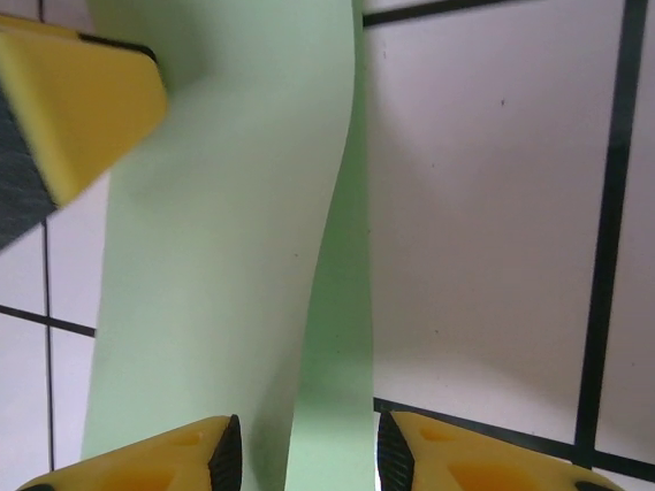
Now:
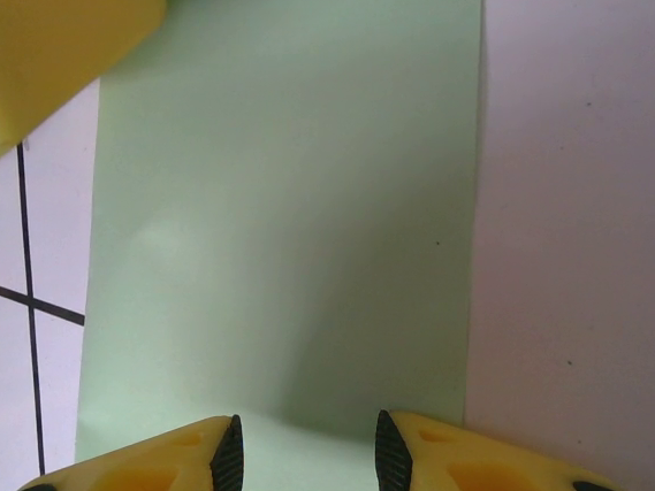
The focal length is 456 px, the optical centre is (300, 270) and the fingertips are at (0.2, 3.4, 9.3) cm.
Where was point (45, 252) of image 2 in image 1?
[64, 278]
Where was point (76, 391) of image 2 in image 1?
[85, 397]
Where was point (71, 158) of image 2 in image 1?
[89, 206]
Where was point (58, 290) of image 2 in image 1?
[73, 309]
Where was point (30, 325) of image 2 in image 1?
[46, 341]
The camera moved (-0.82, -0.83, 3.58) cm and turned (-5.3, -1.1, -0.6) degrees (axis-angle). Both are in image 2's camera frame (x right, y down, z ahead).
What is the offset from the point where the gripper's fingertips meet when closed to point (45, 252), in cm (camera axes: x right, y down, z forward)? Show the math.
In image 1: (64, 278)
Lens distortion: small
With the camera's turn undone = (64, 278) rotated by (5.3, 1.1, 0.6) degrees = (74, 233)
Disparity in x = 74 - 45 = 29 px
Pixels from centre = 74 - 300 = -226 px
Depth = (focal length · move right - pixels from centre · move ahead) / disparity = (456 · (-0.82) - (-226) · 3.58) / 29 = (-373.92 - (-809.08)) / 29 = 435.16 / 29 = 15.0 cm
Right of the camera = (x - centre x) · depth / focal length = (45 - 300) · 15.0 / 456 = -8.4 cm
Down from the camera = (y - centre y) · depth / focal length = (252 - 270) · 15.0 / 456 = -0.6 cm
Offset = (right, down, depth) - fingertips = (-8.4, -0.6, 15.0) - (0.2, 3.4, 9.3) = (-8.6, -4.0, 5.7) cm
Between the fingers? no
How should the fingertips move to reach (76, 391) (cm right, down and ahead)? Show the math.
In image 1: (85, 397)
Lens distortion: small
With the camera's turn undone = (85, 397) rotated by (5.3, 1.1, 0.6) degrees = (99, 350)
Disparity in y = 350 - 391 = -41 px
Pixels from centre = 350 - 270 = 80 px
Depth = (focal length · move down - pixels from centre · move ahead) / disparity = (456 · (-0.83) - 80 · 3.58) / (-41) = (-378.48 - 286.4) / (-41) = -664.88 / (-41) = 16.2 cm
Right of the camera = (x - centre x) · depth / focal length = (76 - 300) · 16.2 / 456 = -8.0 cm
Down from the camera = (y - centre y) · depth / focal length = (391 - 270) · 16.2 / 456 = 4.3 cm
Offset = (right, down, depth) - fingertips = (-8.0, 4.3, 16.2) - (0.2, 3.4, 9.3) = (-8.2, 0.9, 6.9) cm
Between the fingers? no
